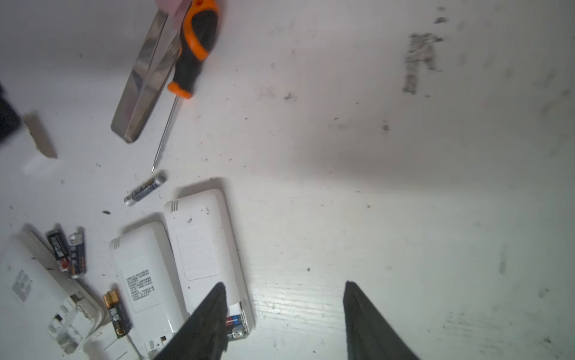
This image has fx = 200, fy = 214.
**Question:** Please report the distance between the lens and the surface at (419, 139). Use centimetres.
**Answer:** around 16.3 cm

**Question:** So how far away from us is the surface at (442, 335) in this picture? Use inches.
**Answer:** around 6.4 in

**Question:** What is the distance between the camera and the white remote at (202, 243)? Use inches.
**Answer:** around 6.8 in

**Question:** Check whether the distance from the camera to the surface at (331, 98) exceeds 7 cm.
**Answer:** yes

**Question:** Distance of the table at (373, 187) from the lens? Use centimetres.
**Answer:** around 16.9 cm

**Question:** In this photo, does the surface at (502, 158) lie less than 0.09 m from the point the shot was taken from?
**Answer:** no

